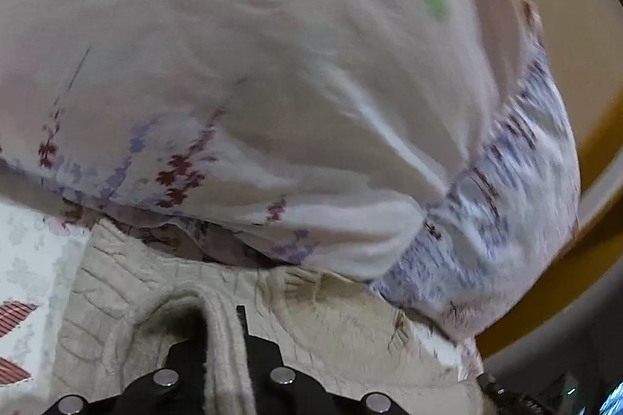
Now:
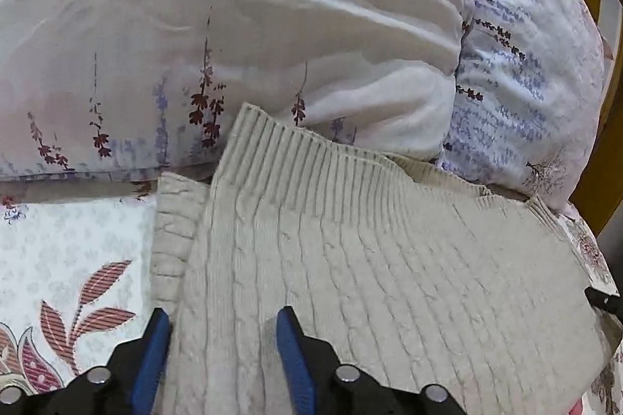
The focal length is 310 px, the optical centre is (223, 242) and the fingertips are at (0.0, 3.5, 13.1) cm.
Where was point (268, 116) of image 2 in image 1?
[241, 205]
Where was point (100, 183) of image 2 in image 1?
[28, 183]
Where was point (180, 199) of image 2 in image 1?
[111, 262]
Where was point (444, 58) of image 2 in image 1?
[430, 195]
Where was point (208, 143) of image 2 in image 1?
[164, 204]
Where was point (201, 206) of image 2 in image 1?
[132, 277]
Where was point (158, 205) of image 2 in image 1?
[84, 256]
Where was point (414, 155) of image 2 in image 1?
[357, 279]
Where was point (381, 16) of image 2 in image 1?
[407, 150]
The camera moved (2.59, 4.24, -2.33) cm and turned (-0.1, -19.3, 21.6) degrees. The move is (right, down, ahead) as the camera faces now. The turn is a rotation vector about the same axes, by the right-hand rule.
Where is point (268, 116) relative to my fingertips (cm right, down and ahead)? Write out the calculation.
Match in image 1: (241, 205)
Lens distortion: small
Corrected for the turn = (241, 205) rotated by (0.1, 19.3, -21.6) degrees = (333, 177)
Disparity in x = 333 - 268 = 65 px
Pixels from centre = 333 - 223 = 110 px
Depth = (focal length · move right - pixels from centre · move ahead) / disparity = (310 · 2.59 - 110 · (-2.33)) / 65 = (802.9 - (-256.3)) / 65 = 1059.2 / 65 = 16.3 cm
Right of the camera ≈ 2.5 cm
Down from the camera ≈ -7.1 cm
From the fingertips = (right, down, depth) - fingertips = (2.5, -7.1, 16.3) - (0.0, 3.5, 13.1) = (2.5, -10.6, 3.2) cm
Would closing now pinch that exact spot? no
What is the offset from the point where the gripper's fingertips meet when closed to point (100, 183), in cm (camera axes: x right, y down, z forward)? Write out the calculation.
Match in image 1: (28, 183)
Lens distortion: too large to triangulate
Depth ≈ 20.8 cm
Right of the camera ≈ -8.9 cm
Down from the camera ≈ -4.2 cm
From the fingertips = (right, down, depth) - fingertips = (-8.9, -4.2, 20.8) - (0.0, 3.5, 13.1) = (-8.9, -7.7, 7.7) cm
Would closing now pinch that exact spot? no
